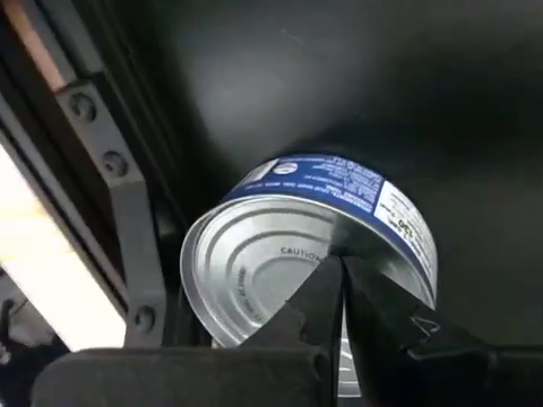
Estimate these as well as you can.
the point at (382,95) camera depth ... 10.3 cm
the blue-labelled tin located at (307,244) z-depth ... 10.4 cm
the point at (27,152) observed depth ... 14.8 cm
